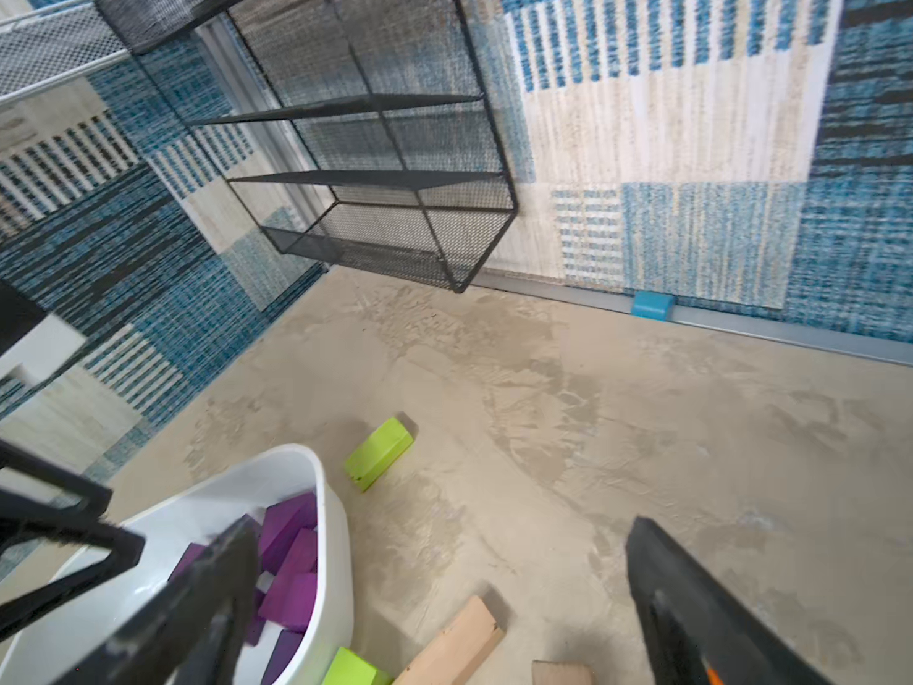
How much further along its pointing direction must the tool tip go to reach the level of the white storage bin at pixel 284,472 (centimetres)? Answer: 19.2 cm
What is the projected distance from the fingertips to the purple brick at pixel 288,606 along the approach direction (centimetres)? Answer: 10.6 cm
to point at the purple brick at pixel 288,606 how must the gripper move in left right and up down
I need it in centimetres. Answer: left: 10.7 cm; down: 20.5 cm
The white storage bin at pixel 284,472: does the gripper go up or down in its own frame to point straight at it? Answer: down
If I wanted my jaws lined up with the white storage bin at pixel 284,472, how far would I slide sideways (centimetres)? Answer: left: 13.6 cm
